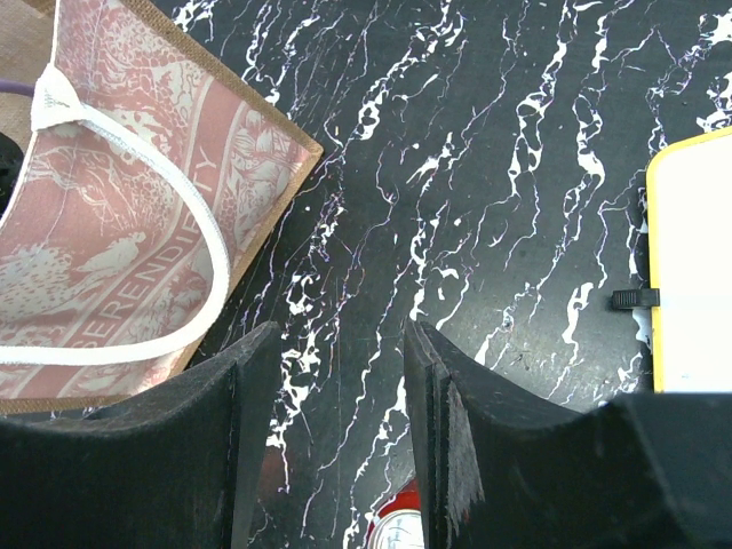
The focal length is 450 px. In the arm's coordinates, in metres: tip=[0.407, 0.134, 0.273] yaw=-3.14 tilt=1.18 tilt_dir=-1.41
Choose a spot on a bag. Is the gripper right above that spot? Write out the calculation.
Bag: pixel (161, 172)
Spot straight below the gripper: (457, 374)
Error right in the picture ~ -0.151 m
Error up in the picture ~ 0.119 m
Picture right, in the arm's axes = (cos(yaw), sin(yaw)) = (cos(-3.14), sin(-3.14)) = (-1.000, -0.002)
Picture up, in the arm's axes = (-sin(yaw), cos(yaw)) = (0.002, -1.000)
Move = error right * picture right + error up * picture up = -0.151 * (-1.000, -0.002) + 0.119 * (0.002, -1.000) = (0.151, -0.119) m
New position = tip + move = (0.407, 0.134) + (0.151, -0.119) = (0.558, 0.015) m
Distance to move = sqrt(0.151**2 + (-0.119)**2) = 0.192 m
Lined up (within 0.02 m)? 0.192 >= 0.02, so no
